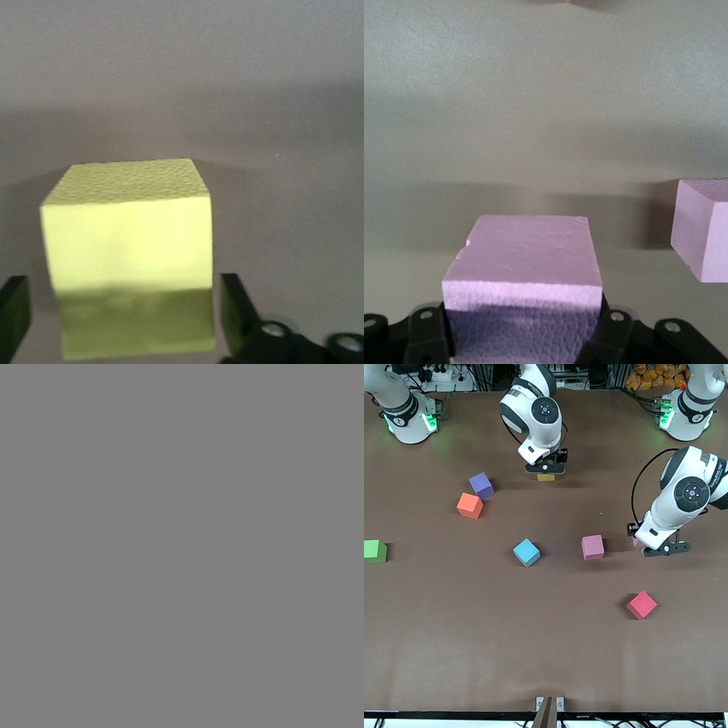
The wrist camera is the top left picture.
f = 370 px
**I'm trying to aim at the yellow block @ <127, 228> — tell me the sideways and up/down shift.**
Shift it 0.3 cm to the right and 3.7 cm up.

